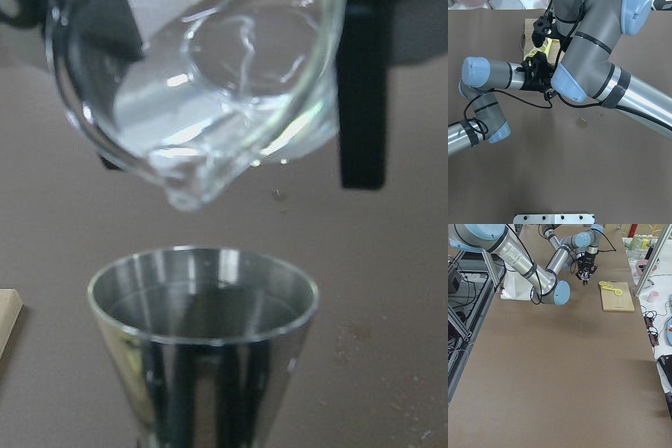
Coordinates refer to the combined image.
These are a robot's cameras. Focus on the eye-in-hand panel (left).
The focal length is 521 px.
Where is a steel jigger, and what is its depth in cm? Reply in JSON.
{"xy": [205, 329], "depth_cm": 12.5}
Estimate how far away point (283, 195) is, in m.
0.425
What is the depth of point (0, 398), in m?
0.316
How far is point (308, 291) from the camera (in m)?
0.103
